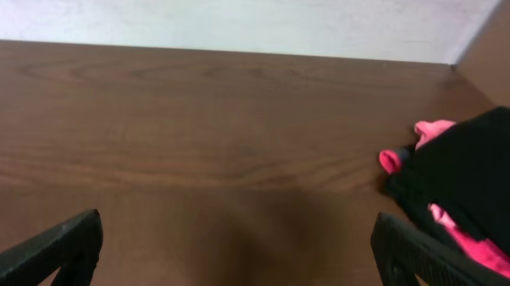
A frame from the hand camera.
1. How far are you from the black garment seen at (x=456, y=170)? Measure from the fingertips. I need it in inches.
13.4
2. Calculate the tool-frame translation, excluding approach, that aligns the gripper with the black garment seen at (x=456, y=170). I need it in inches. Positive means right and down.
10.0, 4.0
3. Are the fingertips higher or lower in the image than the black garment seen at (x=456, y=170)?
lower
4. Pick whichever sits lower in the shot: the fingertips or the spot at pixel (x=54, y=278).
the spot at pixel (x=54, y=278)
